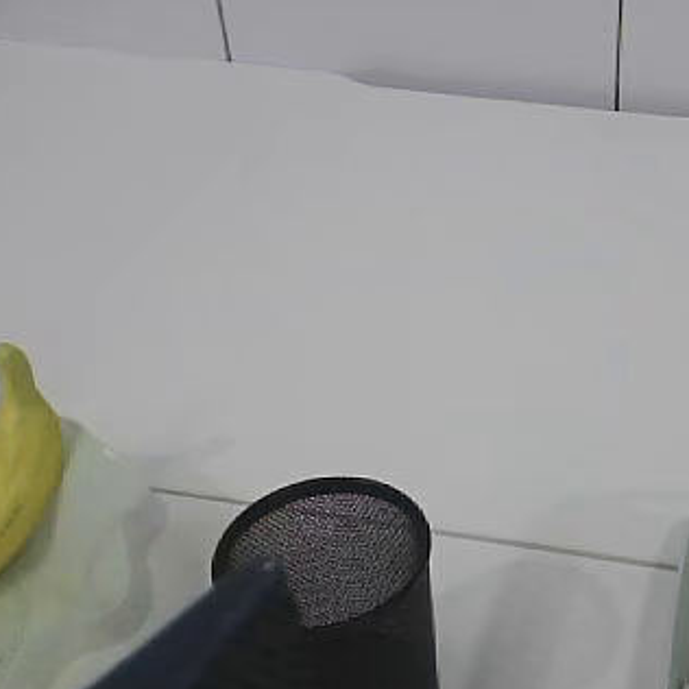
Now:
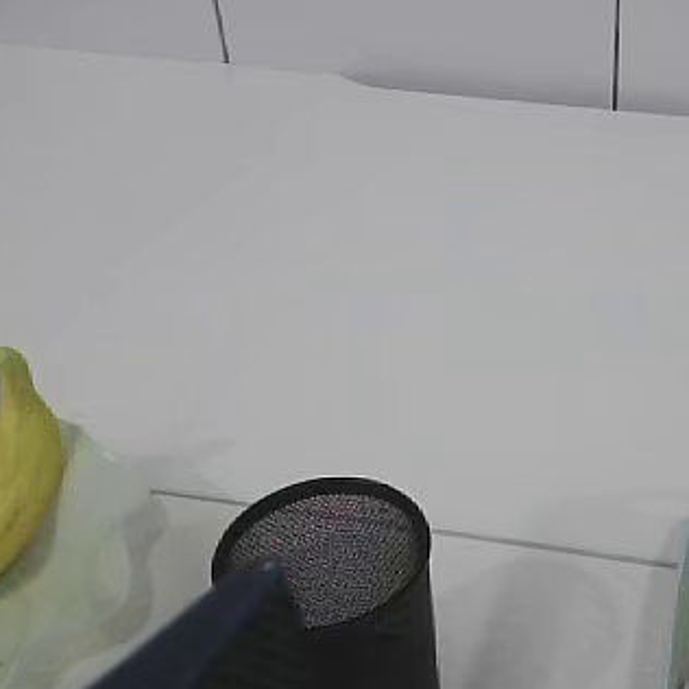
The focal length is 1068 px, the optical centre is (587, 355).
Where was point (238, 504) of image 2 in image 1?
[239, 503]
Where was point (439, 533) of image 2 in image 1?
[439, 533]
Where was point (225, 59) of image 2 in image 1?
[227, 57]
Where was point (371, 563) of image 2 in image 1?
[372, 563]
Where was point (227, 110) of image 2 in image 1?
[229, 107]
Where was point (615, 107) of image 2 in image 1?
[618, 108]
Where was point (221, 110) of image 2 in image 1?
[222, 107]
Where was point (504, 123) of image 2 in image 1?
[506, 123]
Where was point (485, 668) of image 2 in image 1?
[484, 668]
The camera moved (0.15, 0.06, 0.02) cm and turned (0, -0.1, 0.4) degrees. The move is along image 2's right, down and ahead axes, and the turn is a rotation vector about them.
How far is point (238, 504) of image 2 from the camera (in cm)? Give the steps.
Match in image 1: (239, 503)
Lens distortion: small
Without the rotation = (239, 503) rotated by (0, 0.1, -0.4) degrees = (242, 505)
Disparity in x = 242 - 238 = 4 px, too small to triangulate
Depth ≈ 59.2 cm
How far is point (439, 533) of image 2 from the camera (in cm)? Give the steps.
Match in image 1: (439, 533)
Lens distortion: small
Without the rotation = (439, 533) rotated by (0, 0.1, -0.4) degrees = (442, 534)
Disparity in x = 442 - 439 = 3 px, too small to triangulate
Depth ≈ 57.4 cm
